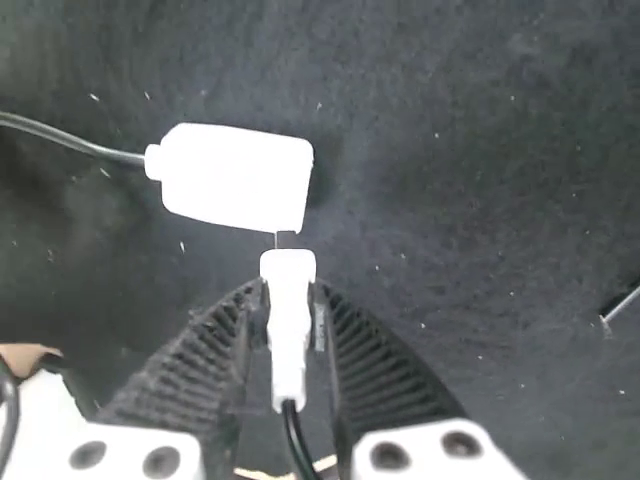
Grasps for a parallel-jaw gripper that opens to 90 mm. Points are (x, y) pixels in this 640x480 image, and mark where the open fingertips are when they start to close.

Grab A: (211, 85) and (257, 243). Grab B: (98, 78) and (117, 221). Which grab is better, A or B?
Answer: A

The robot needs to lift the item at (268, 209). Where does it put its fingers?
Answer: [[231, 235], [234, 95]]

